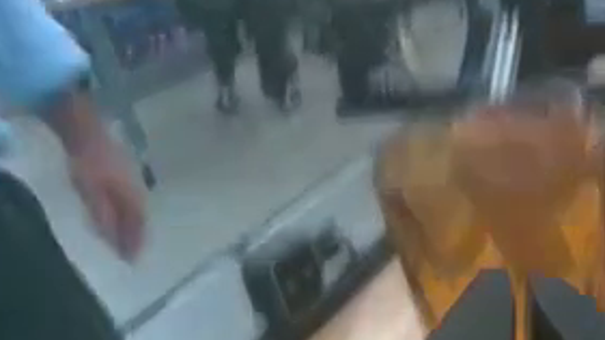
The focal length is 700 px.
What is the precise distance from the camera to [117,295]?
8.222 feet

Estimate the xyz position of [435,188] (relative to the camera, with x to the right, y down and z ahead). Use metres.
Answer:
(0.044, 0.006, 0.225)

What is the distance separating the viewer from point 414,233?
8.98 inches

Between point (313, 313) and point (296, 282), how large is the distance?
26mm

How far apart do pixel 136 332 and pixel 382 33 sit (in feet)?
5.38

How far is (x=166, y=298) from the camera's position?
7.903 ft

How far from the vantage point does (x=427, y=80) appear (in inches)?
35.34

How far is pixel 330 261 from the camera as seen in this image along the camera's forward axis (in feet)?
1.62

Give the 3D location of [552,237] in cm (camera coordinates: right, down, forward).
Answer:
(8.0, 2.2, 21.5)

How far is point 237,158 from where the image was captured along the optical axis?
364.3 cm

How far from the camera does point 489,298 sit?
0.09 m

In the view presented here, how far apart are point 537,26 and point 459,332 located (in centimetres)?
72.6

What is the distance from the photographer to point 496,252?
21.9 cm

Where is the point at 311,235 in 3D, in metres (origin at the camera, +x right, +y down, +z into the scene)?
(0.008, 0.044, 0.478)

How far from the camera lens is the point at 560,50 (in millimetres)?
753
